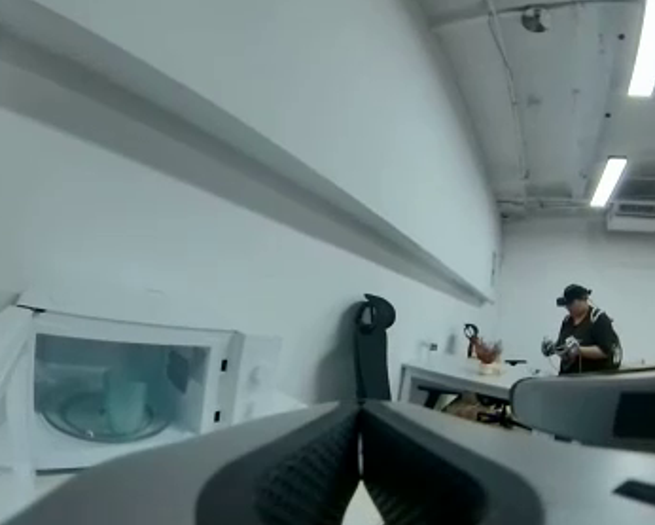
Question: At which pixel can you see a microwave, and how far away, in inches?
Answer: (129,385), 16.0 inches

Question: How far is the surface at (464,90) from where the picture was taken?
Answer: around 80.4 inches

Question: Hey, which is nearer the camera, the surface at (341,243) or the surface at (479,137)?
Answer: the surface at (341,243)

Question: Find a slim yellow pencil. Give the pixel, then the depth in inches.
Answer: not in this picture

